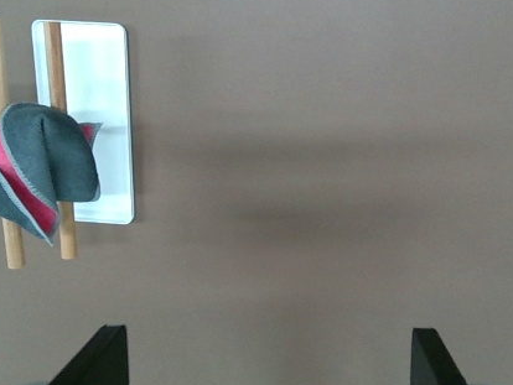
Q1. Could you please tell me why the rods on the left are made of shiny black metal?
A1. The rods are actually light brown and look like wood, rather than shiny black metal.

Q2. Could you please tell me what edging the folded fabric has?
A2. The fabric has a lighter grey stitched edging along its border.

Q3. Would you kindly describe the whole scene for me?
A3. A plain greyish-brown surface fills most of the view, with soft shadows and reflections across it. On the left, a folded fabric hangs over light brown rods, next to a pale rectangular item with rounded corners. Two dark gripper fingers show at the bottom edge.

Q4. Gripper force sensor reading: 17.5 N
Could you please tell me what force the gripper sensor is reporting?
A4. 17.5 N

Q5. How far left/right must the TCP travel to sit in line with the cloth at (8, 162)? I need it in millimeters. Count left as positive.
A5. +251

